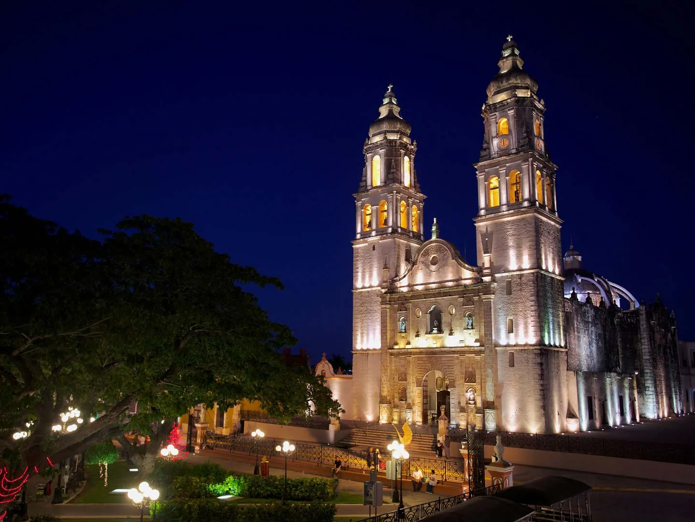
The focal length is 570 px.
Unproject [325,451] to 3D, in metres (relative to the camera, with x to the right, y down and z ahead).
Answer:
(-1.21, 10.45, 31.02)

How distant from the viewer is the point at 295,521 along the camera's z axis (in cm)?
1683

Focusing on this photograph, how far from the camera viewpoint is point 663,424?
144 feet

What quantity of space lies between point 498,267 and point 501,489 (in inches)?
780

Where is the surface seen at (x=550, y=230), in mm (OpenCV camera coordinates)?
(13488, -2006, 37714)

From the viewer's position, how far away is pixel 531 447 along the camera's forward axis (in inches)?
1118

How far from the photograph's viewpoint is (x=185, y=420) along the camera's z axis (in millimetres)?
42586

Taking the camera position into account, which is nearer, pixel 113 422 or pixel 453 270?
pixel 113 422

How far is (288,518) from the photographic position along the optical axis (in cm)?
1687

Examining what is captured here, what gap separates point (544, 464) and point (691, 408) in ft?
146

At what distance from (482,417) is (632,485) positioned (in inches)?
477

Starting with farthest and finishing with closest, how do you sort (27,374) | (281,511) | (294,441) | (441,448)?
(294,441) > (441,448) > (281,511) > (27,374)

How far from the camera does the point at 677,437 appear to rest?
3388 cm

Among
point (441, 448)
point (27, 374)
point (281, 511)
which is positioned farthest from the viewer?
point (441, 448)

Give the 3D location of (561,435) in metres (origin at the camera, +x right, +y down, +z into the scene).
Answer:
(11.45, 9.33, 30.36)

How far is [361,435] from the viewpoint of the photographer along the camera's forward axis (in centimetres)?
3623

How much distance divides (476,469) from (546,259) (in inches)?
808

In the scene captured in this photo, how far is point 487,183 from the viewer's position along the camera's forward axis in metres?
38.8

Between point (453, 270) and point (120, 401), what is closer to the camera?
point (120, 401)

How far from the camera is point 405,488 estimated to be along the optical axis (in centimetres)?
2323

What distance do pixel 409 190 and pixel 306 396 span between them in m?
29.3

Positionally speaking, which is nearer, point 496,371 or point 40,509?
point 40,509

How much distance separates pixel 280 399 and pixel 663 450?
1792 centimetres
